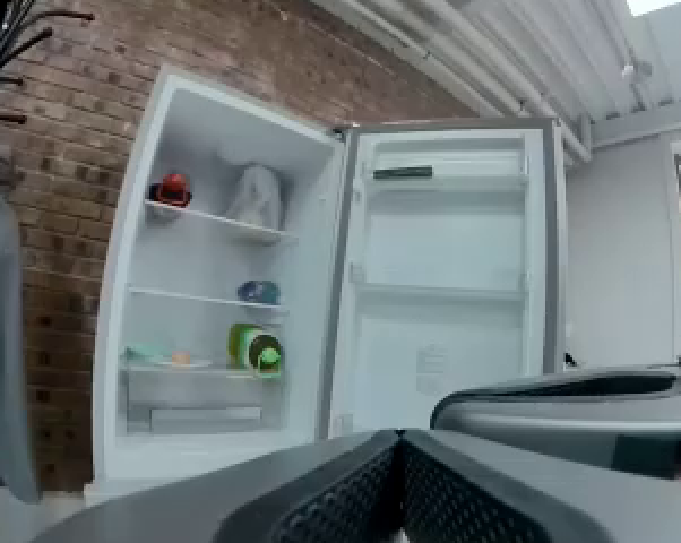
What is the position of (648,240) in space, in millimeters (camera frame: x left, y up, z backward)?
(-2490, 236, -2093)

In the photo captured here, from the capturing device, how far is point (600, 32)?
1.53 metres

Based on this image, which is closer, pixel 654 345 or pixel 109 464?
pixel 109 464

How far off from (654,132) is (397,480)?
3492 mm

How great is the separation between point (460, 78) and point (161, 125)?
1.89m

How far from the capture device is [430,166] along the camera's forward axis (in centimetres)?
65.5

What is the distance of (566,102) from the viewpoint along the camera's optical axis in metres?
2.31

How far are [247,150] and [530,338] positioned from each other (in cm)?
82.6

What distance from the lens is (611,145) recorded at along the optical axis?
238.2cm

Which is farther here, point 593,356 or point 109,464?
point 593,356

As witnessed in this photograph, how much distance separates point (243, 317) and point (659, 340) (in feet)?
9.56

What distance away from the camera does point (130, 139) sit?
1.08 m

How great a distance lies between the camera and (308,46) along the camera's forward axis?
4.785ft

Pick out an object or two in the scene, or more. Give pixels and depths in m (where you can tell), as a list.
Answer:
- white bag [254, 200]: 0.991 m
- white fridge [222, 295]

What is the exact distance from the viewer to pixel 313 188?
36.35 inches

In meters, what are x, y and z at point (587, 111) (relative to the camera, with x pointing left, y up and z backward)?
(-2.149, 1.438, -2.353)

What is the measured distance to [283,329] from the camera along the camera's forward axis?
3.134 feet

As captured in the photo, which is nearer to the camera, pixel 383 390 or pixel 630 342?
pixel 383 390
